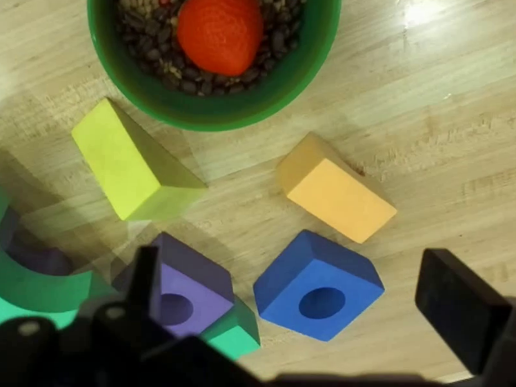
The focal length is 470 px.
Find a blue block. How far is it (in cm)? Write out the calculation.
Position in the image: (322, 302)
Edge pixels: (282, 326), (352, 251)
Size in the image = √((352 - 282)² + (326 - 251)²) = 103 px
Actual size ≈ 8.4 cm
Depth = focal length · actual size / size in the image = 470 · 8.4 / 103 = 38.3 cm
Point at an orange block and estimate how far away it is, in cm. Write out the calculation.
Position in the image: (338, 197)
Edge pixels: (288, 154), (377, 230)
Size in the image = √((377 - 288)² + (230 - 154)²) = 117 px
Actual size ≈ 8.3 cm
Depth = focal length · actual size / size in the image = 470 · 8.3 / 117 = 33.3 cm
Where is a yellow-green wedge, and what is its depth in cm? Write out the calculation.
Position in the image: (120, 161)
Edge pixels: (76, 125), (178, 215)
Size in the image = √((178 - 76)² + (215 - 125)²) = 136 px
Actual size ≈ 9.6 cm
Depth = focal length · actual size / size in the image = 470 · 9.6 / 136 = 33.2 cm
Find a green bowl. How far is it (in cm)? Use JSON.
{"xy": [217, 114], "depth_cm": 26.7}
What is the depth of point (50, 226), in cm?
37.1
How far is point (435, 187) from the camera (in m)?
0.368
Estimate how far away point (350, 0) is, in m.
0.284
